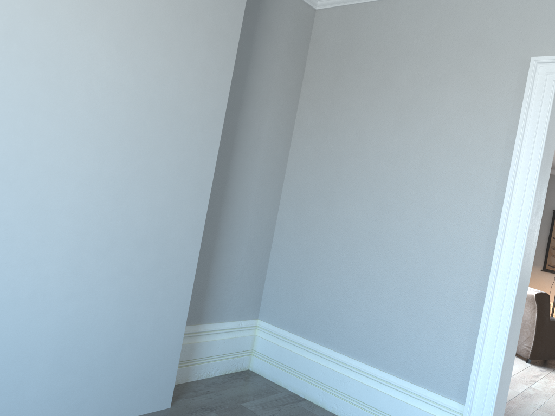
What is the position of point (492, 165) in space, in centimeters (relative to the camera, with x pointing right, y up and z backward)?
(115, 21, -258)

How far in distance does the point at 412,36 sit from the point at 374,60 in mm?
278

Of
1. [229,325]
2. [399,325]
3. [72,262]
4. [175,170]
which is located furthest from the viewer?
[229,325]

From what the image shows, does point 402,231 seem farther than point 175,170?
Yes

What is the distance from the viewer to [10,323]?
1.95m

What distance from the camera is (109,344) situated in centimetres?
230

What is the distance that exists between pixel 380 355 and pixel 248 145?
1.56 meters

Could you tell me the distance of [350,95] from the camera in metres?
3.22

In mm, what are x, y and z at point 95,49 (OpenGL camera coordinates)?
(-775, 661, -2043)

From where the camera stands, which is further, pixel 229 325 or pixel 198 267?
pixel 229 325

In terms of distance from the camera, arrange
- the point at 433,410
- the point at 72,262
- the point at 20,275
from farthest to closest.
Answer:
the point at 433,410 > the point at 72,262 > the point at 20,275

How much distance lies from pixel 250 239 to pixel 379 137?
1.11m

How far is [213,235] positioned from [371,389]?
1.33 m

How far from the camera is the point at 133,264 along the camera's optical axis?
2.34 m

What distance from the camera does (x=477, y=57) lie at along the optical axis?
2.70 m

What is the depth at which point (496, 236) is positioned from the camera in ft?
8.27

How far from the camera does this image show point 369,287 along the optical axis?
2965 mm

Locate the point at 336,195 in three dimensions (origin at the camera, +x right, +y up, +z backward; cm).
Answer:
(39, 6, -320)

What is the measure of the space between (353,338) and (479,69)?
5.74 feet

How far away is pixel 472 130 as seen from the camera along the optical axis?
8.75 feet

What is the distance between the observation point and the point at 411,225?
2834 mm

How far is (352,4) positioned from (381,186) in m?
1.30

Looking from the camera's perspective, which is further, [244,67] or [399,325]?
[244,67]
